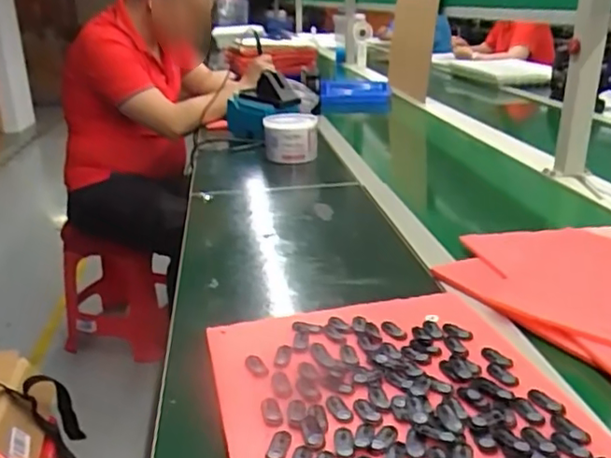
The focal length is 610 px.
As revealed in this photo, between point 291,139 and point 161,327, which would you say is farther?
point 161,327

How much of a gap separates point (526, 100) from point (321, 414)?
1.926 m

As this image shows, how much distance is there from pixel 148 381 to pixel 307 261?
49.76 inches

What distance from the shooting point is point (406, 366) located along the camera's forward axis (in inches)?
20.57

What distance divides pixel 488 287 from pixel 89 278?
5.313 ft

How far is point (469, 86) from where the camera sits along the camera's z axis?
2.301 m

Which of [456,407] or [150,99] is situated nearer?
[456,407]

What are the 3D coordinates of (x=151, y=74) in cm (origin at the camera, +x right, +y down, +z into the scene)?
(-43.5, -43.7, 171.1)

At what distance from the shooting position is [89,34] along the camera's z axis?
1.675m

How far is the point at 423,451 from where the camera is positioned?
426mm

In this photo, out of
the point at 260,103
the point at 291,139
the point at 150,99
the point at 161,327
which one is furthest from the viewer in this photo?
the point at 161,327

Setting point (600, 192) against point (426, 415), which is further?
point (600, 192)

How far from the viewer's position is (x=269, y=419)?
46.5cm

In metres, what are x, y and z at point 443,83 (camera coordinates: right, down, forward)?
(0.586, -0.617, 2.572)

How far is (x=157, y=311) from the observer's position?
1.935 metres

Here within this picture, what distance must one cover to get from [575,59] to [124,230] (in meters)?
1.210

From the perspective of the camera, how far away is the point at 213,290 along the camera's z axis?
0.710 meters

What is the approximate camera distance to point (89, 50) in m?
1.663

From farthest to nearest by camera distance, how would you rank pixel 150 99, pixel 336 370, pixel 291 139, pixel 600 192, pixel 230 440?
pixel 150 99 → pixel 291 139 → pixel 600 192 → pixel 336 370 → pixel 230 440

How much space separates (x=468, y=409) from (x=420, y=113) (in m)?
1.238

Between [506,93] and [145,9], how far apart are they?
122.0cm

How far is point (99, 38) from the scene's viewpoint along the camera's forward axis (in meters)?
1.652

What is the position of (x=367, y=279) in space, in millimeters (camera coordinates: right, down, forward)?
(74, 61, 725)
